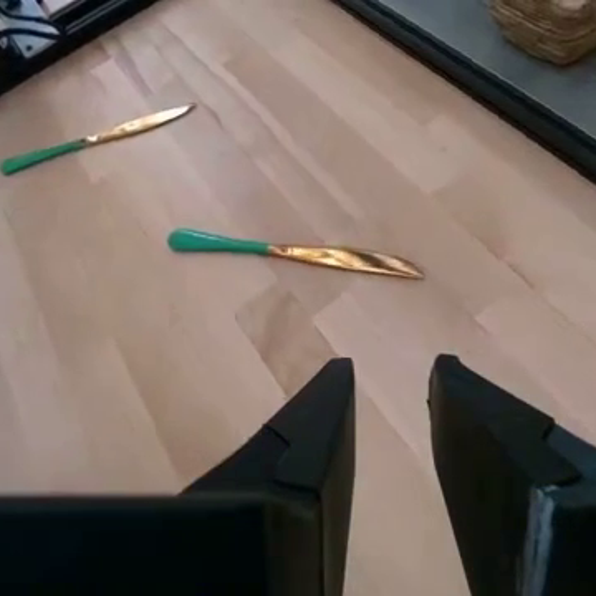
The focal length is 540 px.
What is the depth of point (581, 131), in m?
0.424
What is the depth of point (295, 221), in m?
0.465
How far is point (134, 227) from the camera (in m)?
0.505
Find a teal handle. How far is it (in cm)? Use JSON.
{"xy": [187, 240], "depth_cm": 47.5}
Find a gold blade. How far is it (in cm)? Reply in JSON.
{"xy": [350, 259], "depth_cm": 43.0}
